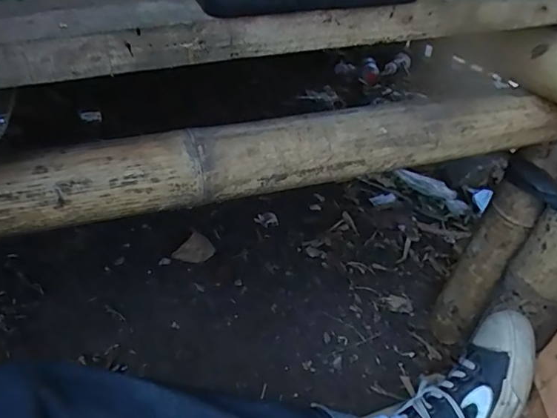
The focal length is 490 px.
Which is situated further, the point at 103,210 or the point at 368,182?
the point at 368,182

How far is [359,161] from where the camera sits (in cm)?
46.1

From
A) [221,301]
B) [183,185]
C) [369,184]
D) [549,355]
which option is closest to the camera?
[183,185]

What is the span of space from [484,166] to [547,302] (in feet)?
2.09

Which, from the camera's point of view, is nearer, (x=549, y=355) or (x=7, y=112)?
(x=7, y=112)

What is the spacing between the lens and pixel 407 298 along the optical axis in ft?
2.93

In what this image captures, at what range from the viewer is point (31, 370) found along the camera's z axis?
0.38m

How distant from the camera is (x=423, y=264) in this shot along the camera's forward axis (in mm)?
999

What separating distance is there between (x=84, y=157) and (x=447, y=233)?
88.2cm

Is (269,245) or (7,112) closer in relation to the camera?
(7,112)

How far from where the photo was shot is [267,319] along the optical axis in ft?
2.65

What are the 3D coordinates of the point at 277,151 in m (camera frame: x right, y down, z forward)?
(-0.001, -0.050, 0.422)

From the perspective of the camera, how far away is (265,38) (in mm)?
346

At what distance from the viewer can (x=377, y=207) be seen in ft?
3.70

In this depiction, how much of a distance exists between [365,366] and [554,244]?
32.3 centimetres

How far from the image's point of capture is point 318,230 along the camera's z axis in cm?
101.6

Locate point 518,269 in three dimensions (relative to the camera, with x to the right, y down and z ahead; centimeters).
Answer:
(31.5, 8.0, 66.6)

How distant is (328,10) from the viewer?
352 mm

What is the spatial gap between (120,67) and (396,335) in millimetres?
660

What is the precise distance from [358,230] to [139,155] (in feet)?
2.38

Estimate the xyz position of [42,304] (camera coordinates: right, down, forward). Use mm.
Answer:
(-374, 152, 747)

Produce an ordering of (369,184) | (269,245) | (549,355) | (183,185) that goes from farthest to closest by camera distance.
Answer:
(369,184) → (269,245) → (549,355) → (183,185)

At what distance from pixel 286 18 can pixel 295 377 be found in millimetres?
559
